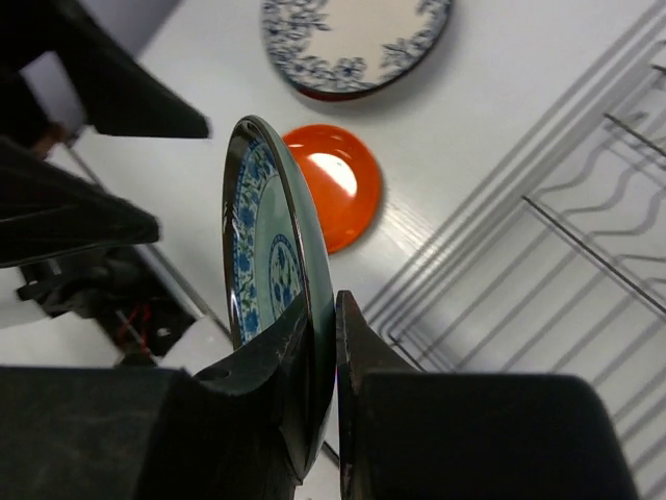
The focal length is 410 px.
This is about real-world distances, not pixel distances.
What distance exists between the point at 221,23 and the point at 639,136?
0.519 m

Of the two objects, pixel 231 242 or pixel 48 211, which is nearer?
pixel 48 211

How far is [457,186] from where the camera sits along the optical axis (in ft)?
1.427

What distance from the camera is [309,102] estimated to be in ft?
1.627

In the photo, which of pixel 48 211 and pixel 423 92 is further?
pixel 423 92

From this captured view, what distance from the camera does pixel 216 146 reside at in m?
0.526

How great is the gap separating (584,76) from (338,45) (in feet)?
0.859

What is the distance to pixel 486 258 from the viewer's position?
16.44 inches

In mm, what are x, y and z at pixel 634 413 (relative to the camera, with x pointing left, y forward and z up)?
(-264, 365, -150)

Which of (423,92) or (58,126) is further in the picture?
(423,92)

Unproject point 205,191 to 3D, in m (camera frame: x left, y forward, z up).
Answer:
(0.175, 0.522, 0.071)

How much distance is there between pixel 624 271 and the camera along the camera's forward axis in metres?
0.382

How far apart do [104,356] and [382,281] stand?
383 millimetres

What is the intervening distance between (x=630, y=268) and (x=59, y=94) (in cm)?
73.7

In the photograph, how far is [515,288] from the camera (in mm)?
406

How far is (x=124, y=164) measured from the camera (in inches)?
22.24

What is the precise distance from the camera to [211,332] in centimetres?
48.9

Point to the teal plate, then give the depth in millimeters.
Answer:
(255, 251), 221 millimeters
